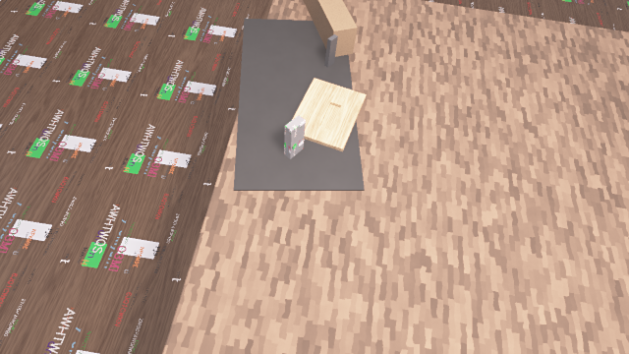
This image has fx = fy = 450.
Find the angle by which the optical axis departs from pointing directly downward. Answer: About 33°.
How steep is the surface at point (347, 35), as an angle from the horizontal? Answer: About 90°.
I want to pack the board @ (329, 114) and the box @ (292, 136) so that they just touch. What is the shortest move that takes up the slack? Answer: About 0.7 inches.
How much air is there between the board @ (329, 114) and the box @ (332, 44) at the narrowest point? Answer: About 1.8 inches.
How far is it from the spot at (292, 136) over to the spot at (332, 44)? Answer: About 9.9 inches.
